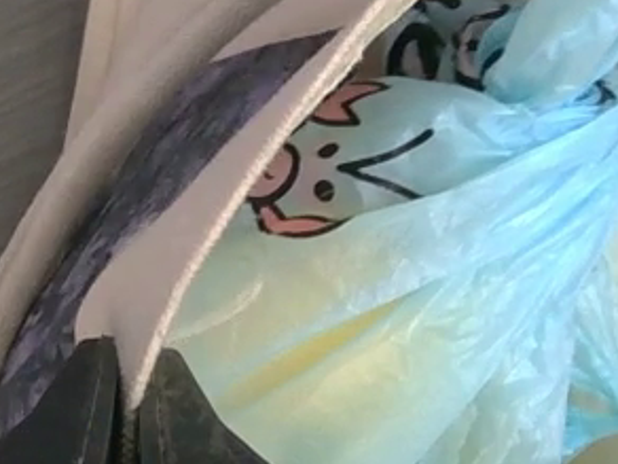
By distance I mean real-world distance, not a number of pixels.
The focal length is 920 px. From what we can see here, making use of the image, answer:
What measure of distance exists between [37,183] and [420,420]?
0.911ft

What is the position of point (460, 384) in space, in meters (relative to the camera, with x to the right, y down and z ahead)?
(0.037, 0.039, 0.243)

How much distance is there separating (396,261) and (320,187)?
0.085 ft

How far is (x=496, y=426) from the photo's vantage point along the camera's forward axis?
25.7 cm

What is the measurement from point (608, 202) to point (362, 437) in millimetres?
95

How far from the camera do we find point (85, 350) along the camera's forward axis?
12.8 cm

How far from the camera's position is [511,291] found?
9.80 inches

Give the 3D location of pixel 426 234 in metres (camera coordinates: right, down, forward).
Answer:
(0.028, 0.001, 0.234)

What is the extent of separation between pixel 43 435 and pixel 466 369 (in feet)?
0.54

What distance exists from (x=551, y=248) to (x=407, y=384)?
0.05 metres

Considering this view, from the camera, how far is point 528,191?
24.7 centimetres

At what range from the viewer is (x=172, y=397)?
0.11 m

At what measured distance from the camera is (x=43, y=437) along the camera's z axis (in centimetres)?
9.5

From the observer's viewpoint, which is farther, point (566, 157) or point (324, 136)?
point (566, 157)

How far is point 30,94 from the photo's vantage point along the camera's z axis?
45.9cm

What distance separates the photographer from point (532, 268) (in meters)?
0.25

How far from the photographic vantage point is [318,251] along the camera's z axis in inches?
8.90

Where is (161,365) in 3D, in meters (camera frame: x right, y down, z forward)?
(-0.020, 0.018, 0.124)

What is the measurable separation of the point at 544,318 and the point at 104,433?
0.600 ft

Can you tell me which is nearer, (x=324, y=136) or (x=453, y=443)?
(x=324, y=136)
